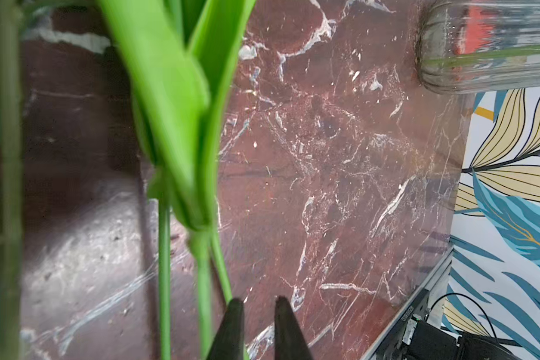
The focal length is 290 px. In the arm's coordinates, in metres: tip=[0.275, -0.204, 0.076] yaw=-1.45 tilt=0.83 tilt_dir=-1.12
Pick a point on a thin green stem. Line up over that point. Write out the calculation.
Thin green stem: at (221, 268)
Going straight down, the gripper lands at: (172, 243)
Gap right in the image ≈ 0.030 m
Gap up in the image ≈ -0.028 m
Image right, in the arm's axes = (cos(yaw), sin(yaw)) = (cos(-1.45), sin(-1.45)) = (0.121, -0.993)
Image up, in the arm's axes = (-sin(yaw), cos(yaw)) = (0.993, 0.121)
Move = gap right * image right + gap up * image up = 0.030 * (0.121, -0.993) + (-0.028) * (0.993, 0.121) = (-0.024, -0.033) m
New position = tip + move = (0.275, -0.204) + (-0.024, -0.033) = (0.251, -0.237) m
Distance to move = sqrt((-0.024)^2 + (-0.033)^2) = 0.041 m
Lined up to begin with (within 0.02 m)? 0.041 >= 0.02, so no
